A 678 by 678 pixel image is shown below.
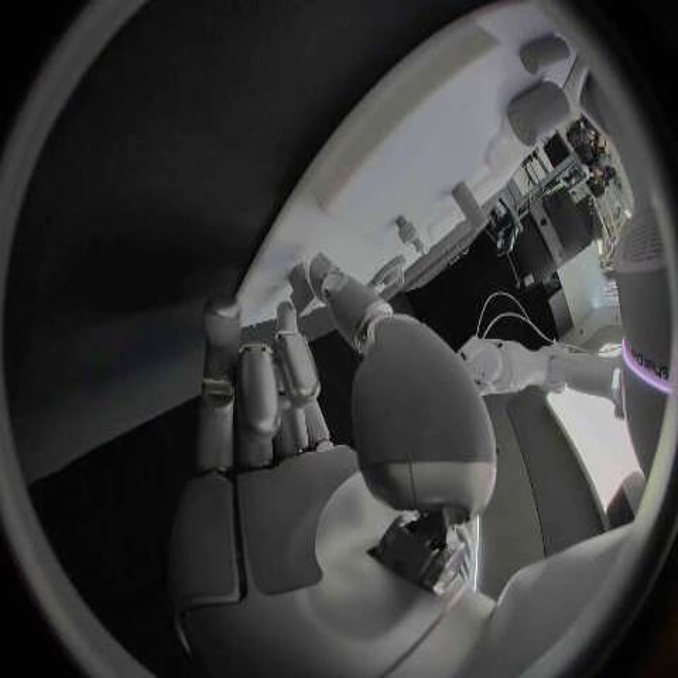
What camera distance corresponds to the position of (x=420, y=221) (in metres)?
0.150

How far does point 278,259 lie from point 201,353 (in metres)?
0.108

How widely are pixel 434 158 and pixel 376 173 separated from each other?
0.142ft

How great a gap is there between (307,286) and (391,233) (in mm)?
78

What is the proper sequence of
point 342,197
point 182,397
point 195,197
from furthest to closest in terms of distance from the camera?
1. point 182,397
2. point 342,197
3. point 195,197

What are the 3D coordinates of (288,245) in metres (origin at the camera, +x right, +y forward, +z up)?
(-0.025, 0.101, 0.042)

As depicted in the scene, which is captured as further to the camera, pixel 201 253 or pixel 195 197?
pixel 201 253

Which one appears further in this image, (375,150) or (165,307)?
(165,307)

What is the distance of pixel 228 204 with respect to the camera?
2.52 inches

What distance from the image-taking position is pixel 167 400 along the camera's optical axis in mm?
167

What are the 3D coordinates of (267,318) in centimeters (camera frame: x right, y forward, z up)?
(-6.1, 16.9, 1.4)

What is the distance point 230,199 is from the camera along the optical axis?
6.3cm

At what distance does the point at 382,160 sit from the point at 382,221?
0.048 metres

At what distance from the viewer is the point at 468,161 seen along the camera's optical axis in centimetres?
9.5

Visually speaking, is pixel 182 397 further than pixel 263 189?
Yes

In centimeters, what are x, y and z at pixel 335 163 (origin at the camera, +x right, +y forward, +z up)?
(0.1, 6.6, 5.7)

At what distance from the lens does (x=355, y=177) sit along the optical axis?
0.219ft

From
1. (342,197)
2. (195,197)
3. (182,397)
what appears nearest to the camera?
(195,197)

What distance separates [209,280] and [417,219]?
0.160 metres

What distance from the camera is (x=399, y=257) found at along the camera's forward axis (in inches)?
10.53

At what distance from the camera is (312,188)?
74 mm

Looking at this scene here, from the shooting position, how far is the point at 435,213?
15.8 centimetres
